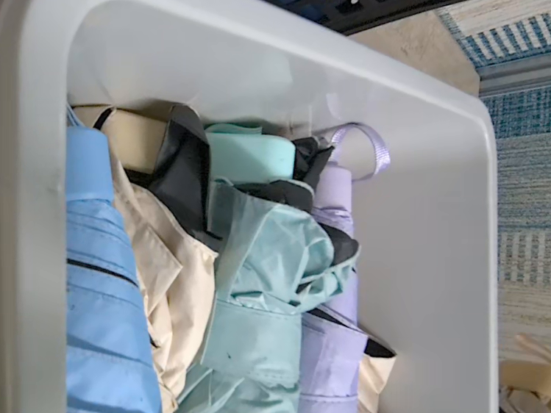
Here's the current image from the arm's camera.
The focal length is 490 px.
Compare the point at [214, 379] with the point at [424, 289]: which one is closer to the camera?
the point at [214, 379]
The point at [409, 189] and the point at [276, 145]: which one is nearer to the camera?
the point at [276, 145]
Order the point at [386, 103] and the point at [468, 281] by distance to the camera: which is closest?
the point at [386, 103]
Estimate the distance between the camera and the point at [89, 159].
approx. 14.8 centimetres
